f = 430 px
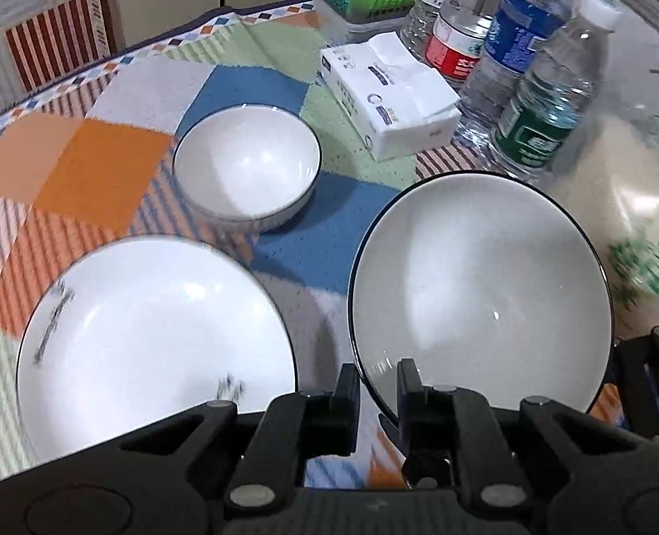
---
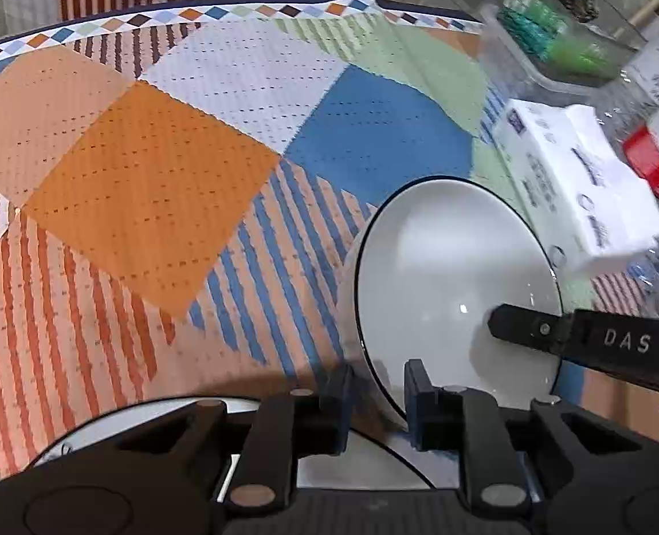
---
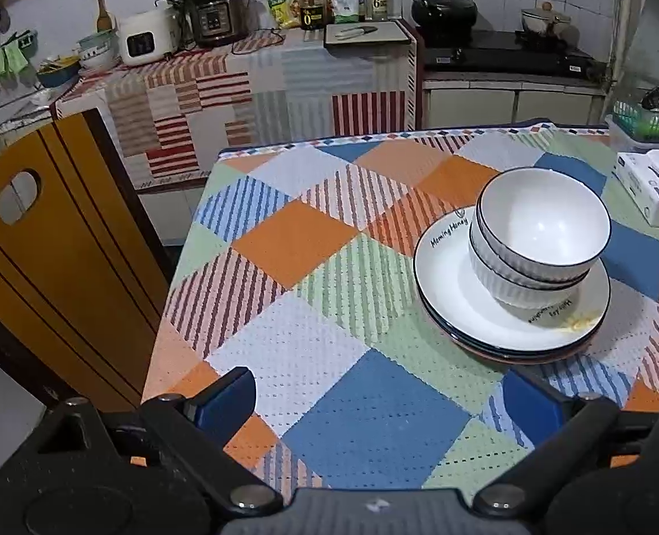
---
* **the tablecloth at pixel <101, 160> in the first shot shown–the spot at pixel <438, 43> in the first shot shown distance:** 362 millimetres
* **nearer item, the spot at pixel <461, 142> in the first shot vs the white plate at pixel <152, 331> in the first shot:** the white plate at pixel <152, 331> in the first shot
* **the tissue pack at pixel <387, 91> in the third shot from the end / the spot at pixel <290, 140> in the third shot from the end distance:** 112 millimetres
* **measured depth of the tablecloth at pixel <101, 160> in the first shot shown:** 383 millimetres
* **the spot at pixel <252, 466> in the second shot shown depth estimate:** 70 millimetres
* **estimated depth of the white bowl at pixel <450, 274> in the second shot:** 202 millimetres
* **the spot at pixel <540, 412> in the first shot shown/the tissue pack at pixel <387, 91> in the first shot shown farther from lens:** the tissue pack at pixel <387, 91> in the first shot shown
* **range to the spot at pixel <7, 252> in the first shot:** 327 millimetres
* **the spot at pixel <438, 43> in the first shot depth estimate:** 382 millimetres
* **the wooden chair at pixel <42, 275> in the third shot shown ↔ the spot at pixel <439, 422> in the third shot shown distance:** 524 millimetres
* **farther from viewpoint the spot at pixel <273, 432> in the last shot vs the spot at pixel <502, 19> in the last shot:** the spot at pixel <502, 19> in the last shot
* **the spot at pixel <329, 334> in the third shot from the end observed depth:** 328 millimetres
